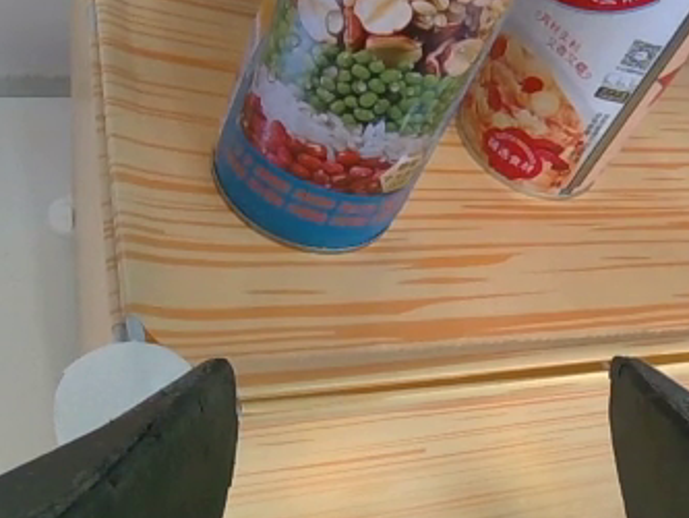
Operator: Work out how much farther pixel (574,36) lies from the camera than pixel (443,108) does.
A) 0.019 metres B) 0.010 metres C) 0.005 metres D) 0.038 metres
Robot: D) 0.038 metres
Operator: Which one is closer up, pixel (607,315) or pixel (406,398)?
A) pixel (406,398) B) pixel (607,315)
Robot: A) pixel (406,398)
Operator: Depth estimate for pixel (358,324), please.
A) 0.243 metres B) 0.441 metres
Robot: A) 0.243 metres
